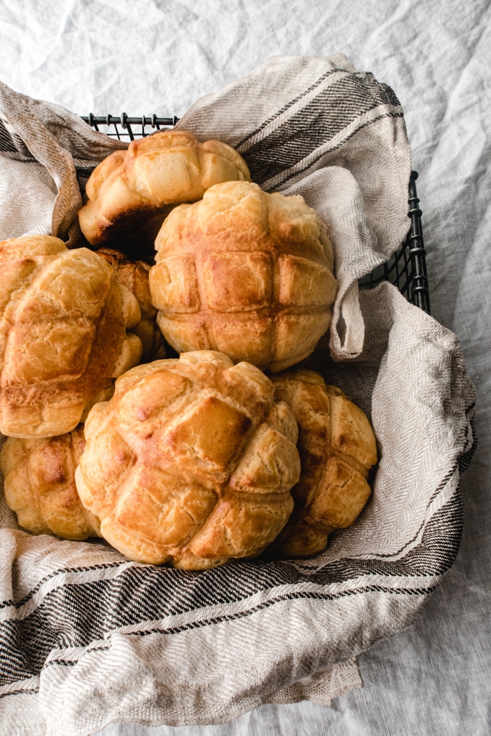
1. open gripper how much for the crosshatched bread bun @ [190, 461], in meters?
0.094 meters
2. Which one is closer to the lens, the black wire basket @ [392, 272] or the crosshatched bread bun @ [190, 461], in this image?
The crosshatched bread bun
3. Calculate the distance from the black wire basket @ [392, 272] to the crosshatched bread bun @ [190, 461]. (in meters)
0.202 meters
